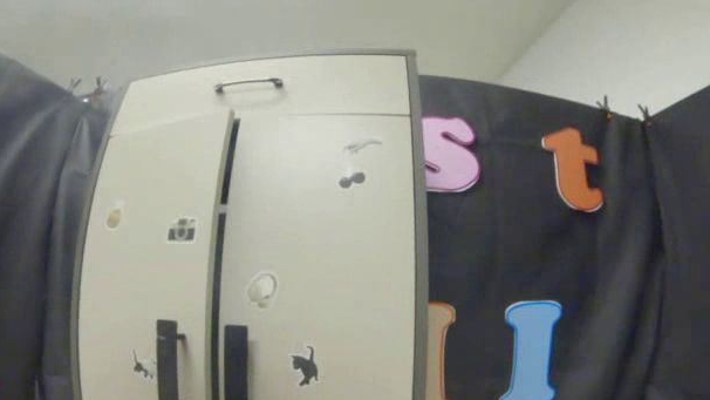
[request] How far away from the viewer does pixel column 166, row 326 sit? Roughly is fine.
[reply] about 41 cm
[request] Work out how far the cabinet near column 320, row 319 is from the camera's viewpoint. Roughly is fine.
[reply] about 43 cm
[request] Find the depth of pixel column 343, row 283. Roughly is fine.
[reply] about 45 cm
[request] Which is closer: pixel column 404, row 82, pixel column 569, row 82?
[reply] pixel column 404, row 82
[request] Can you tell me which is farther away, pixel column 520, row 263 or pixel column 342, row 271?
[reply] pixel column 520, row 263
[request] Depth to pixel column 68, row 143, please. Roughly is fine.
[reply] about 86 cm
